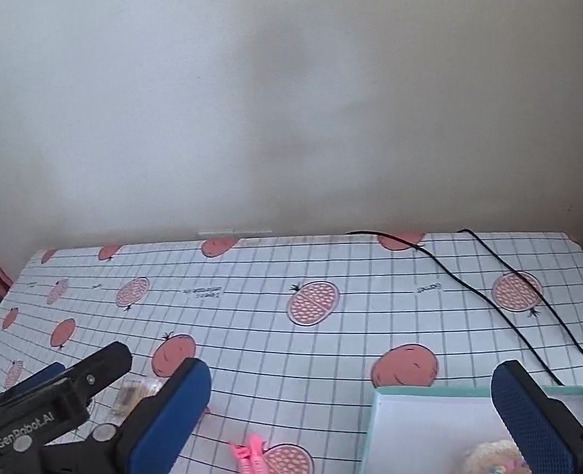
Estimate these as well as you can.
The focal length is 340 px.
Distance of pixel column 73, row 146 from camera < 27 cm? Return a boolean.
false
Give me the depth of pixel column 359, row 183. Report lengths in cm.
51.4 cm
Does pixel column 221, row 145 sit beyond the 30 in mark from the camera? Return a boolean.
false
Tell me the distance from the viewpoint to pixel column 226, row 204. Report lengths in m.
0.610 m
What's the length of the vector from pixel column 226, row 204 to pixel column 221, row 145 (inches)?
4.7 in
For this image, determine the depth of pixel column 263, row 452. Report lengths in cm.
28.7 cm
